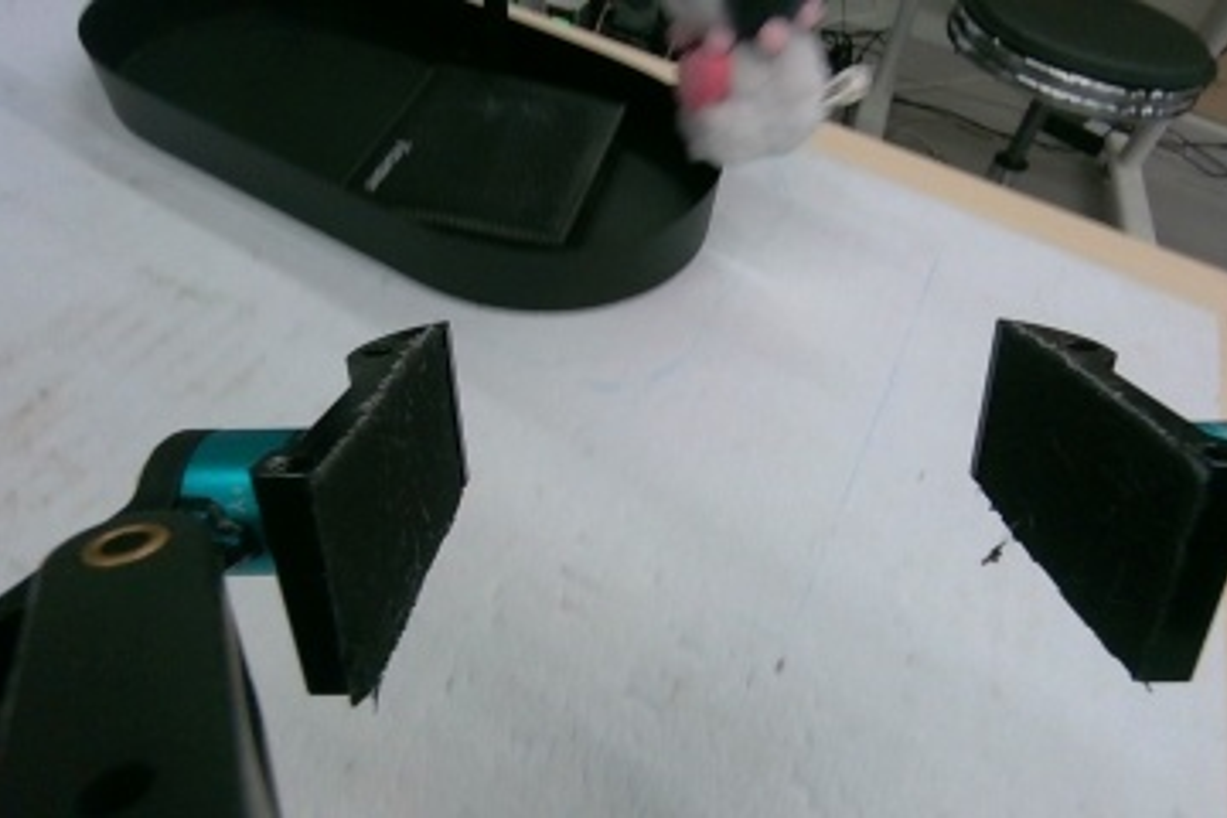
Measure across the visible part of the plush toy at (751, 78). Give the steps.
True span ~ 5.4 cm
Endpoints: (679, 84), (825, 72)
Apparent span = sqrt((825 - 679)**2 + (84 - 72)**2) = 146 px
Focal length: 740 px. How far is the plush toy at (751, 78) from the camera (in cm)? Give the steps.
Distance = focal length * true span / apparent span = 740 * 5.4 / 146 = 27.4 cm
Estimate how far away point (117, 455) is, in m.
0.215
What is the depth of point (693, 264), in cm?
30.6
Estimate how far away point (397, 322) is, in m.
0.263
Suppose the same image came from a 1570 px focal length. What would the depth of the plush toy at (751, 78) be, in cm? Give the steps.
Distance = focal length * true span / apparent span = 1570 * 5.4 / 146 = 58.1 cm
